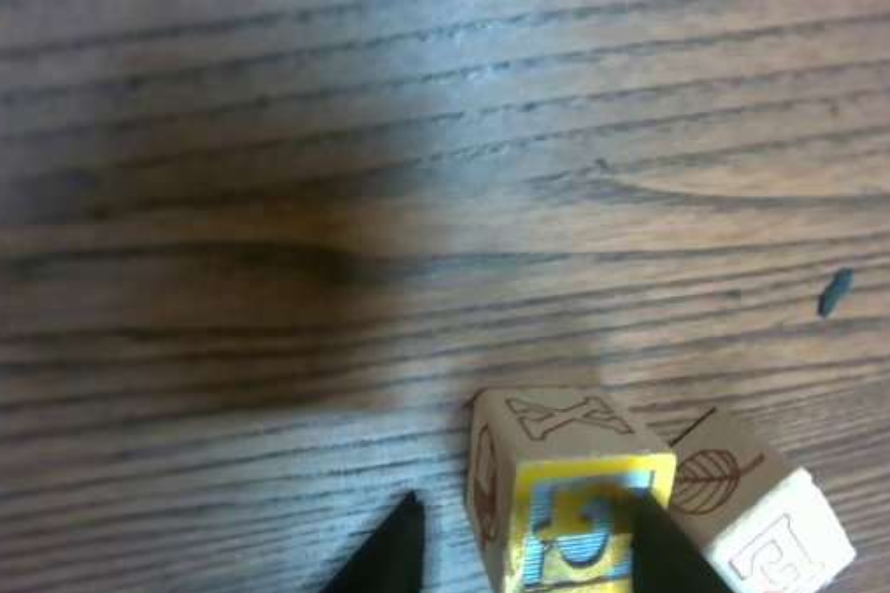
Measured from the camera, the pale block located at (752, 511) is 110 mm away.
The pale block located at (752, 511) is positioned to the gripper's right.
